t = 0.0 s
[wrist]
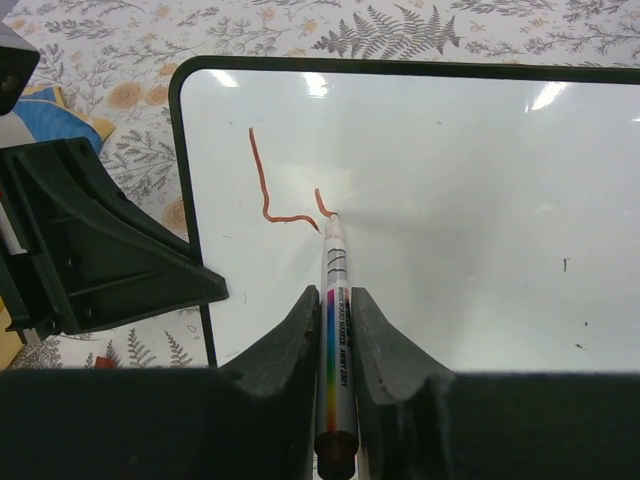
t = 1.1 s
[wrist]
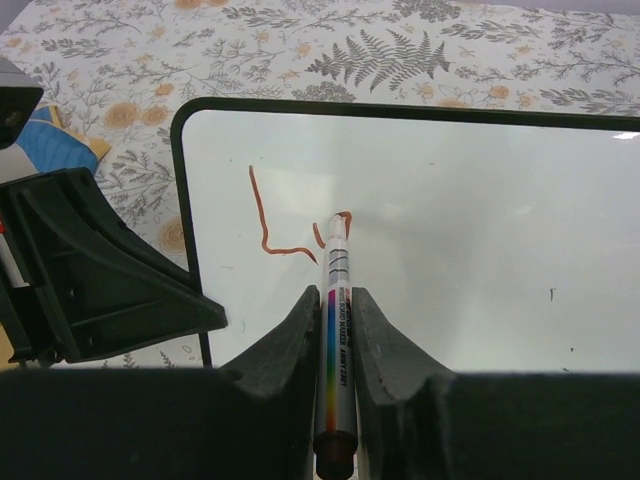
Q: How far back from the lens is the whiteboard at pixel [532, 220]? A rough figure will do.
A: 20 cm
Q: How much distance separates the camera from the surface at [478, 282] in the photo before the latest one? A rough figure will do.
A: 21 cm
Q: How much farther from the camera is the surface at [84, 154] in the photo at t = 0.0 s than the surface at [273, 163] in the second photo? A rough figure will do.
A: 5 cm
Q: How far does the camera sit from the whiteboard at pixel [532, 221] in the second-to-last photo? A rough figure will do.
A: 19 cm
